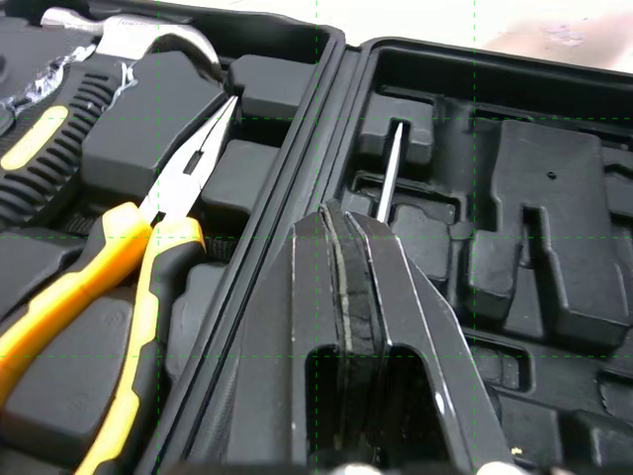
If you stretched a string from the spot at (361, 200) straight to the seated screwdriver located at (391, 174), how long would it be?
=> Straight-line distance, the spot at (361, 200) to the seated screwdriver located at (391, 174): 1.9 centimetres.
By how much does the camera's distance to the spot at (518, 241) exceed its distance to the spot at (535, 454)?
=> The spot at (518, 241) is farther from the camera than the spot at (535, 454) by 2.6 centimetres.
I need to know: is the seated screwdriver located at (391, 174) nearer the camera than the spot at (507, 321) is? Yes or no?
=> no
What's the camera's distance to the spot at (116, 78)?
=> The spot at (116, 78) has a depth from the camera of 16.1 centimetres.
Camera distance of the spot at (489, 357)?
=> The camera's distance to the spot at (489, 357) comes out to 12.1 centimetres.
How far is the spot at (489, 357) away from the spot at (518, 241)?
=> The spot at (489, 357) and the spot at (518, 241) are 3.9 centimetres apart.
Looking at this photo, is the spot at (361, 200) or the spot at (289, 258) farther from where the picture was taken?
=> Comparing the spot at (361, 200) with the spot at (289, 258), the object at greater depth is the spot at (361, 200).
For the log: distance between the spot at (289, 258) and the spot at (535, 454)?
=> A straight line from the spot at (289, 258) to the spot at (535, 454) would be 9.0 centimetres long.
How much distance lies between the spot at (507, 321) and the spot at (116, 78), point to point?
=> Measured point to point, the spot at (507, 321) and the spot at (116, 78) are 17.5 centimetres apart.
